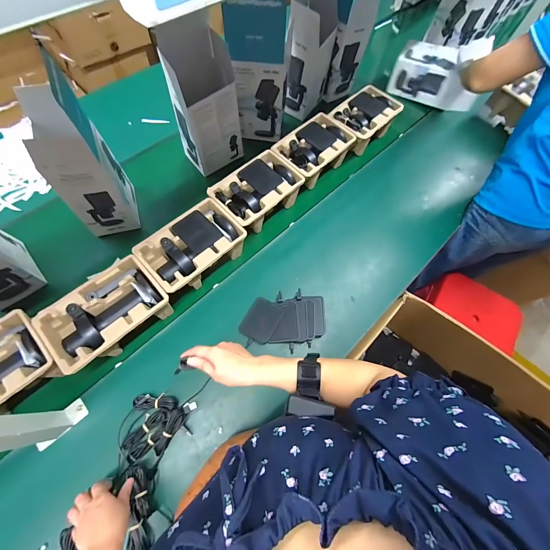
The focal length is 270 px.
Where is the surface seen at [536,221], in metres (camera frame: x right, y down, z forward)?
(0.674, -0.137, 0.695)

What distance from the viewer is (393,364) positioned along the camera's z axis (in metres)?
0.817

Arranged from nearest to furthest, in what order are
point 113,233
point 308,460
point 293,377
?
1. point 308,460
2. point 293,377
3. point 113,233

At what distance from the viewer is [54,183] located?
543 millimetres

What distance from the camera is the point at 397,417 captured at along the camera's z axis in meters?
0.242

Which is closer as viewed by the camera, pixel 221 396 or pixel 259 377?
pixel 259 377

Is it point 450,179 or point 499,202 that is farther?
point 450,179

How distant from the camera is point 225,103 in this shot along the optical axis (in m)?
0.683

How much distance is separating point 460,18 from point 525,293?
1.250 metres

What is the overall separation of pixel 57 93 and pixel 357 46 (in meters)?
0.896

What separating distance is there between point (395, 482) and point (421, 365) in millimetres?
743

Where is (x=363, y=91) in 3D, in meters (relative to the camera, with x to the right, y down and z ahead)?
(0.293, -0.611, 0.897)

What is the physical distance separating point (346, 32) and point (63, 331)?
1.126 m

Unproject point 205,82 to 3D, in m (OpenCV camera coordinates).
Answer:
(-0.182, -0.507, 0.712)

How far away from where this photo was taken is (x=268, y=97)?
30.82 inches

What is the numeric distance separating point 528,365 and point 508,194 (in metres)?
0.911

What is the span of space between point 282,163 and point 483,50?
75.1cm

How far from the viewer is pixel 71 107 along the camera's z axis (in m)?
0.481

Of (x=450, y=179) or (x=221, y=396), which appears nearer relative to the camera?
(x=221, y=396)

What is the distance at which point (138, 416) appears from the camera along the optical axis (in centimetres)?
56.0

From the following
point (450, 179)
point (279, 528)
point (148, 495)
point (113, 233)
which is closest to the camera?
point (279, 528)

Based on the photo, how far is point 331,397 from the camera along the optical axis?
38.9 centimetres

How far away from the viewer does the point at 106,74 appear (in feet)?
4.204
